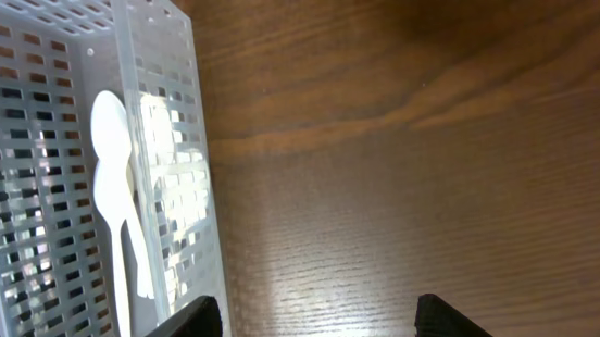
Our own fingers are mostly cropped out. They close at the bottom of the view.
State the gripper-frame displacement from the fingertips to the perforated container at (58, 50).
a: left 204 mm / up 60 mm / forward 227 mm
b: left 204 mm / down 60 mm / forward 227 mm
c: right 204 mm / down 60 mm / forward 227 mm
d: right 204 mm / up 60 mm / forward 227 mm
a
